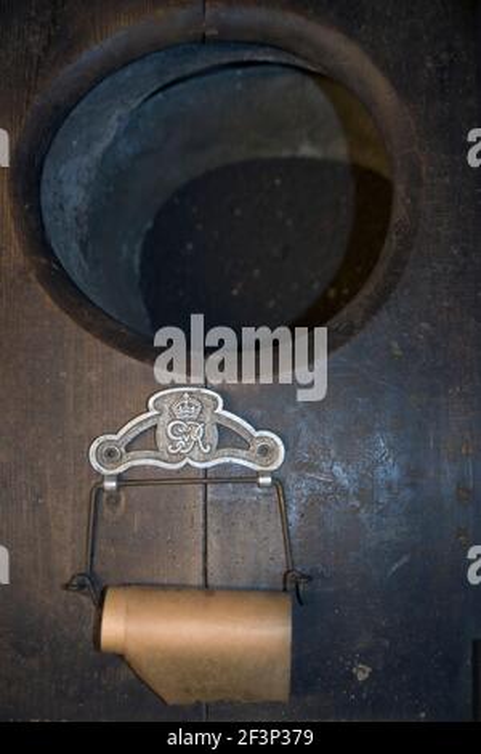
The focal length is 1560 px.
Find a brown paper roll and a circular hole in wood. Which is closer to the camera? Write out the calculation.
Brown paper roll: at (202, 642), depth ≈ 92.5 cm
Circular hole in wood: at (215, 196), depth ≈ 123.0 cm
Comparison: 92.5 < 123.0
Closer: brown paper roll
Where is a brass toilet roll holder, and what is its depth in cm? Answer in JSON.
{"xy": [186, 605], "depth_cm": 93.7}
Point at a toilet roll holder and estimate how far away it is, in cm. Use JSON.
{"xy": [175, 451], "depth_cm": 97.3}
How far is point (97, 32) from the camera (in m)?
1.01
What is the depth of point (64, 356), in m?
0.98
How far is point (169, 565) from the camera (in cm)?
96.9
